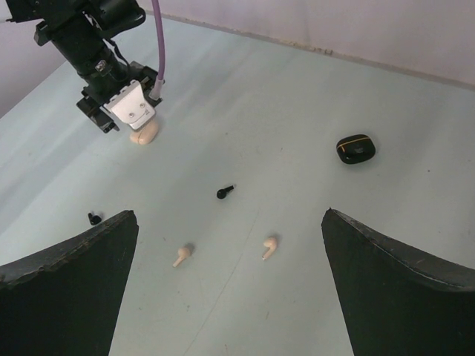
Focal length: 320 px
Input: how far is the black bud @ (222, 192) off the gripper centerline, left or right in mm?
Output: left by 13
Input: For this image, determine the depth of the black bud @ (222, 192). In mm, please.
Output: 497
